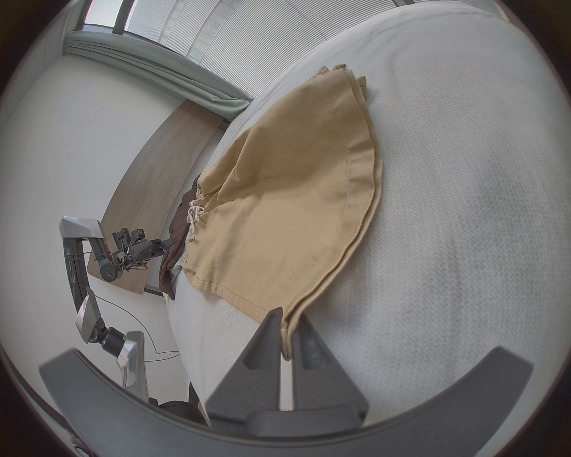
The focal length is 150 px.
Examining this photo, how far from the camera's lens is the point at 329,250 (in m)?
0.090

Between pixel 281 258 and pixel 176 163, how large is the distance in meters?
1.172

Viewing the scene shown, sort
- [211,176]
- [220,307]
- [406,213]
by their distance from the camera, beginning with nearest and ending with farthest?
1. [406,213]
2. [220,307]
3. [211,176]

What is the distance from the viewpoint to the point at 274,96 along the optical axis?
0.437 meters

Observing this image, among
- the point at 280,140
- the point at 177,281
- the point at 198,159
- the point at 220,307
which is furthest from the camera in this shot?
the point at 198,159

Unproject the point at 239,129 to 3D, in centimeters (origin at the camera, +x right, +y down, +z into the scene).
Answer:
(-19.6, -43.9, 59.1)

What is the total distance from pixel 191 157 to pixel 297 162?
117.8 centimetres

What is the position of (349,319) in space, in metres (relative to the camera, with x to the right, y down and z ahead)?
(0.036, 0.049, 0.073)

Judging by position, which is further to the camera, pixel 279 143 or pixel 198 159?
pixel 198 159

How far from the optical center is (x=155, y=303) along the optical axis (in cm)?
74.3

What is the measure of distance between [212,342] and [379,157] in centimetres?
25.0

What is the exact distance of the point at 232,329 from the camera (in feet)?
0.457

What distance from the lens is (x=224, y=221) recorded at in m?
0.224

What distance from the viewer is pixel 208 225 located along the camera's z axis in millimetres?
291

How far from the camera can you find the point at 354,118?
8.3 cm

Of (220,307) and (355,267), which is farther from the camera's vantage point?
(220,307)

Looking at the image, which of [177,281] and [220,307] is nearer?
[220,307]

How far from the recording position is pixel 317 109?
0.308ft

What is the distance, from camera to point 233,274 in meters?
0.160

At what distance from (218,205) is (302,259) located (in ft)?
0.757

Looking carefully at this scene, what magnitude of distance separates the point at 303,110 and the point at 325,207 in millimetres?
77

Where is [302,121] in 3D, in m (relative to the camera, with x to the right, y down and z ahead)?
(0.014, -0.085, 0.106)

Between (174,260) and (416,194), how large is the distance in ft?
1.801
